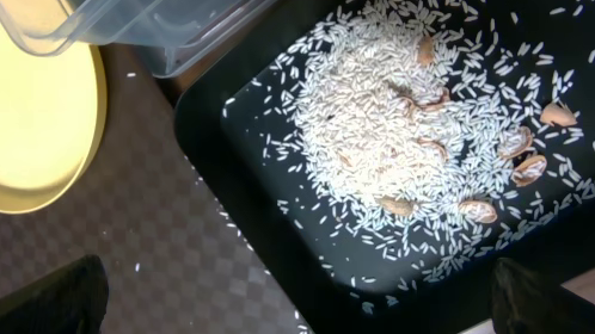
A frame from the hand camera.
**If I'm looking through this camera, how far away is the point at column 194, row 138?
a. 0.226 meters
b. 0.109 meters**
a

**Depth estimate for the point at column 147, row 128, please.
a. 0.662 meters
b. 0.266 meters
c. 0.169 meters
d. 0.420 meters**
b

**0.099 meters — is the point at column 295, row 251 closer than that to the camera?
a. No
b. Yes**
a

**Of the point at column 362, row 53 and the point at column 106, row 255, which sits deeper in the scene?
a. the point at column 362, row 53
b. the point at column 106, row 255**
b

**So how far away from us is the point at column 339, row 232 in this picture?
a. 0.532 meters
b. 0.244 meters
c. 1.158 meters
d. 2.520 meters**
b

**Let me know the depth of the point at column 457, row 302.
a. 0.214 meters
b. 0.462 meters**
a

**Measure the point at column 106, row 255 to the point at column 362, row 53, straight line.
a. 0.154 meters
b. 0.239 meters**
b

